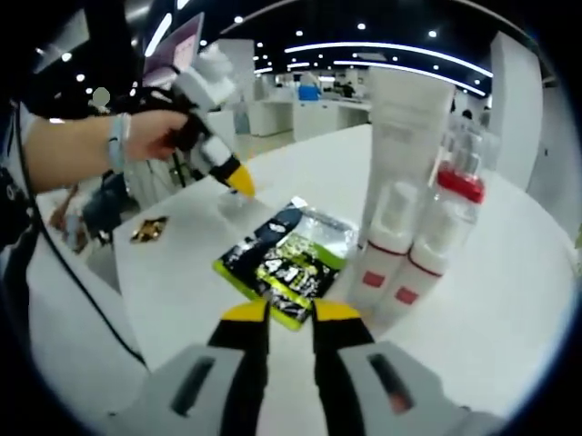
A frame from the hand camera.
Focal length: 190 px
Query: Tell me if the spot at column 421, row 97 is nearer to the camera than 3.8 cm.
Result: No
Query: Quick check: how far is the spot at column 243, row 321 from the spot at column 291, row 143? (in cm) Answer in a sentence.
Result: As the crow flies, the spot at column 243, row 321 to the spot at column 291, row 143 is 309.7 cm.
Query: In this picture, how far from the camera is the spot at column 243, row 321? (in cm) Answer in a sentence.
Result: Seen from the camera, the spot at column 243, row 321 lies at a depth of 8.4 cm.
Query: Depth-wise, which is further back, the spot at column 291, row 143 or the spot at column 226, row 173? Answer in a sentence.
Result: Of the spot at column 291, row 143 and the spot at column 226, row 173, the one sitting further away is the spot at column 291, row 143.
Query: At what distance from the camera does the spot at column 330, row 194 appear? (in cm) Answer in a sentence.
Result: Looking through the camera, the spot at column 330, row 194 is about 32.3 cm away.
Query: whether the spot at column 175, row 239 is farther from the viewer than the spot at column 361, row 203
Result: No
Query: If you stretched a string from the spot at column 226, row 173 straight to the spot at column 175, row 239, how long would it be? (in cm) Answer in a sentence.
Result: The spot at column 226, row 173 and the spot at column 175, row 239 are 12.6 cm apart.
